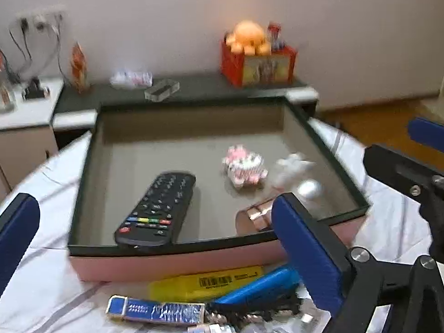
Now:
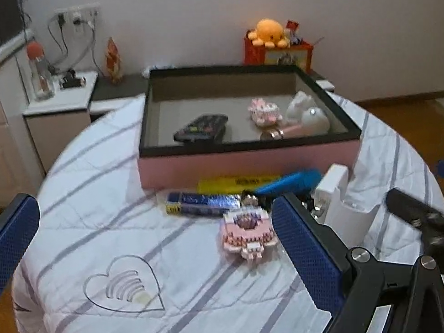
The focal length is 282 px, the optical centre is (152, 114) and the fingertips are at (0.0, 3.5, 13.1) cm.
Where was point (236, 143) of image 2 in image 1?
[200, 242]
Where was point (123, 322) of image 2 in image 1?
out of view
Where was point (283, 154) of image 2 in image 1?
[264, 248]
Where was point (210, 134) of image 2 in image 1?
[164, 232]
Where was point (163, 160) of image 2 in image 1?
[103, 260]
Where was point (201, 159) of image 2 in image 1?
[153, 260]
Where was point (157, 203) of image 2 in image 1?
[98, 304]
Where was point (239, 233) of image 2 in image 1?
out of view
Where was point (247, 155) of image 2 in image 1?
[215, 253]
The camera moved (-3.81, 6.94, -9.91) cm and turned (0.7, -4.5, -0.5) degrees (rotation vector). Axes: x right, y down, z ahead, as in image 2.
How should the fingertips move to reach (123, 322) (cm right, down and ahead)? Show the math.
Same point in image 1: out of view, so can't triangulate
Depth ~ 17.9 cm
Right of the camera ~ -2.3 cm
Down from the camera ~ 16.6 cm
Offset = (right, down, depth) - fingertips = (-2.3, 16.6, 17.9) - (0.0, 3.5, 13.1) = (-2.3, 13.1, 4.8) cm
Between the fingers? no
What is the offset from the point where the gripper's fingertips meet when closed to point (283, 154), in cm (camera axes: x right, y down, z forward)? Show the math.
Same point in image 1: (264, 248)
Lens distortion: too large to triangulate
Depth ~ 29.2 cm
Right of the camera ~ 14.7 cm
Down from the camera ~ 4.6 cm
Offset = (right, down, depth) - fingertips = (14.7, 4.6, 29.2) - (0.0, 3.5, 13.1) = (14.7, 1.1, 16.1) cm
Between the fingers? no
